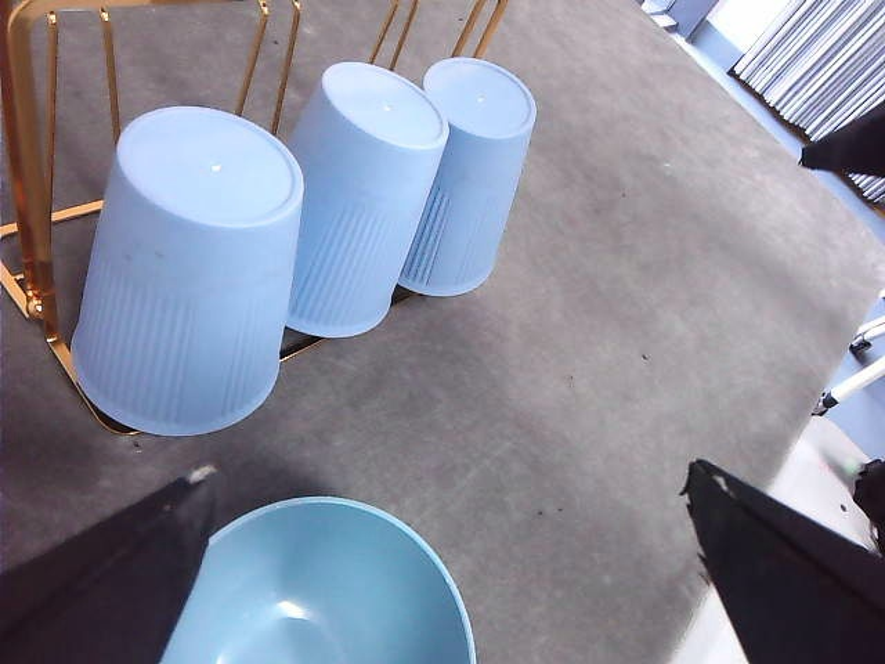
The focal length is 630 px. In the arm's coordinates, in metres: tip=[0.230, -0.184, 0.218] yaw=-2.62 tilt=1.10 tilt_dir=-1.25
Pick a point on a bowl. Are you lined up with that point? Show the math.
Bowl: at (333, 580)
Going straight down, the gripper lands: below the image
Error right in the image ≈ 0.012 m
Error up in the image ≈ 0.039 m
Image right, in the arm's axes = (cos(yaw), sin(yaw)) = (cos(-2.62), sin(-2.62)) = (-0.867, -0.498)
Image up, in the arm's axes = (-sin(yaw), cos(yaw)) = (0.498, -0.867)
Move = error right · image right + error up · image up = 0.012 · (-0.867, -0.498) + 0.039 · (0.498, -0.867) = (0.009, -0.040) m
Target = tip + move = (0.230, -0.184) + (0.009, -0.040) = (0.239, -0.224) m
Length of the move = √(0.009² + (-0.040)²) = 0.041 m
Lined up (within 0.02 m)? 0.041 ≥ 0.02, so no
